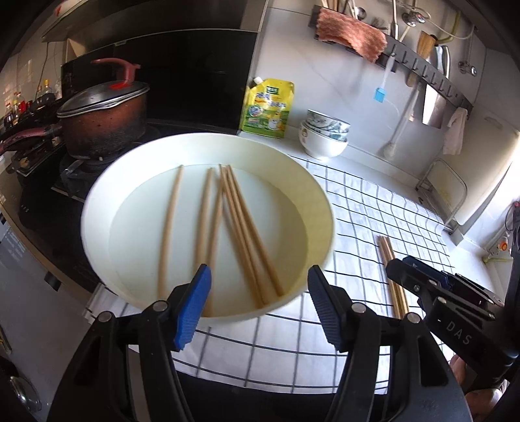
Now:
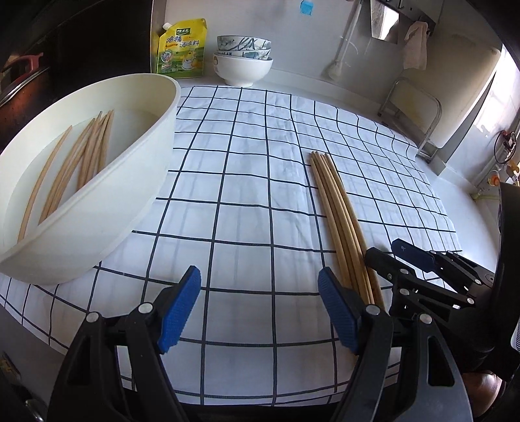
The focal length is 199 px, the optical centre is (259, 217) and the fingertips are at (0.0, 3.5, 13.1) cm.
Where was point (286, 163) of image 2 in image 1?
[366, 244]
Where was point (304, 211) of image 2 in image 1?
[378, 280]
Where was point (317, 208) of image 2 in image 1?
[384, 278]
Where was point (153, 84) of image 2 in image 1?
[279, 160]
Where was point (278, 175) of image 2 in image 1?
[363, 254]
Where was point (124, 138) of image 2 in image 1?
[257, 203]
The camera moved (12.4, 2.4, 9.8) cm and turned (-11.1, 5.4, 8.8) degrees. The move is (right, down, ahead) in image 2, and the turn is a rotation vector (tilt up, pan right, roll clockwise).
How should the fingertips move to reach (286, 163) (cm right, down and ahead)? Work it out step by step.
In image 1: (366, 244)
Lens distortion: too large to triangulate
Depth ≈ 22.9 cm
Right of the camera ≈ 3.2 cm
Down from the camera ≈ -6.4 cm
Offset = (right, down, depth) - fingertips = (3.2, -6.4, 22.9) - (0.0, 3.5, 13.1) = (3.2, -9.9, 9.8) cm
Would closing now pinch that exact spot? no
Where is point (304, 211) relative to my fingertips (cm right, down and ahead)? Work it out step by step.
In image 1: (378, 280)
Lens distortion: too large to triangulate
Depth ≈ 19.1 cm
Right of the camera = (x - centre x) * depth / focal length = (304 - 259) * 19.1 / 199 = 4.3 cm
Down from the camera = (y - centre y) * depth / focal length = (211 - 217) * 19.1 / 199 = -0.6 cm
Offset = (right, down, depth) - fingertips = (4.3, -0.6, 19.1) - (0.0, 3.5, 13.1) = (4.3, -4.1, 6.0) cm
Would closing now pinch that exact spot? no
